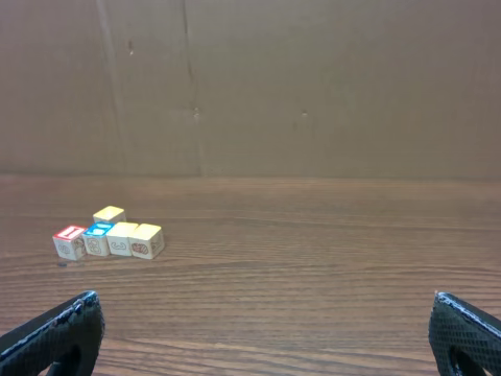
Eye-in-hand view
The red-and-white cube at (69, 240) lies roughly 15.6 inches from the fingertips.
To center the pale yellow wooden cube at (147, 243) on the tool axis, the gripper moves 5.6 inches left and 6.4 inches down.
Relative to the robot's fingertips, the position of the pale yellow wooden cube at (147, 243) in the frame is higher.
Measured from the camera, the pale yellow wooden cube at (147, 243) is 16.1 inches away.
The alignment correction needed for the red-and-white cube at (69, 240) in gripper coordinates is 9.4 inches left and 6.3 inches down.
